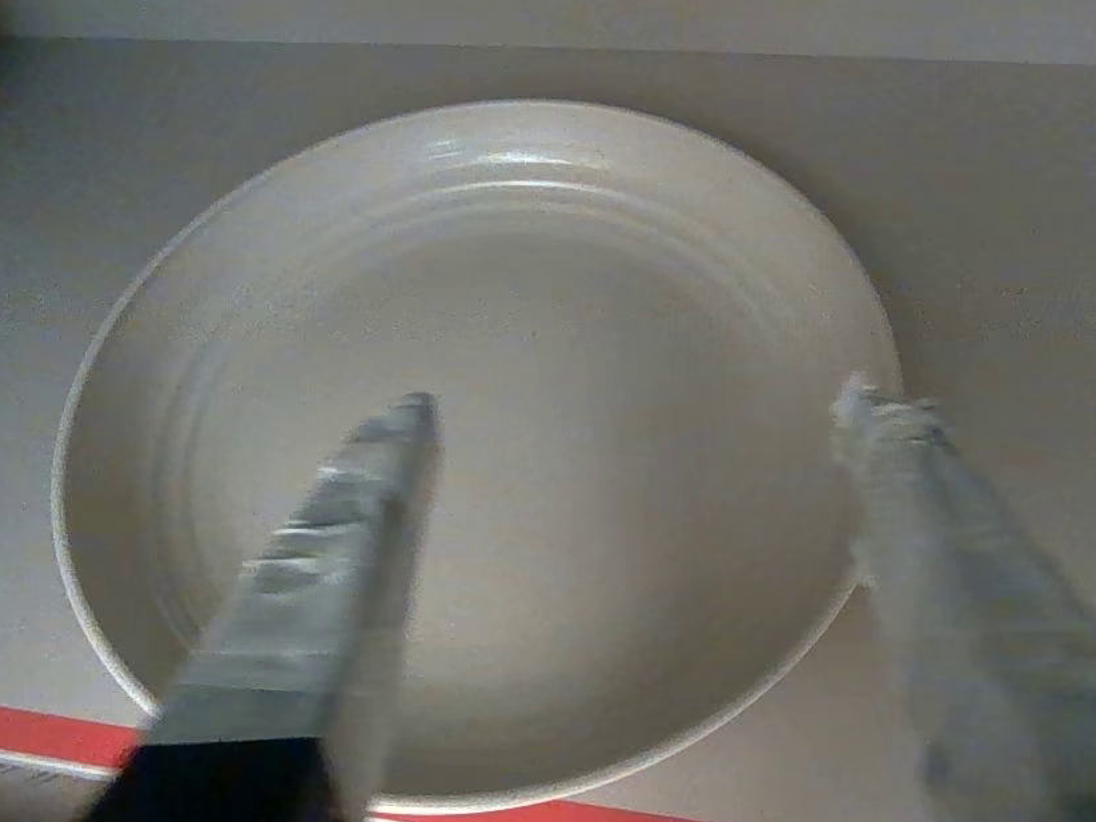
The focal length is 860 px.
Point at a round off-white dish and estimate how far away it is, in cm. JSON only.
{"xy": [540, 260], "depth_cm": 25.8}
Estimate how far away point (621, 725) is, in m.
0.184
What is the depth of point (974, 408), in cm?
22.4
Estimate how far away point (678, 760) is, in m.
0.185
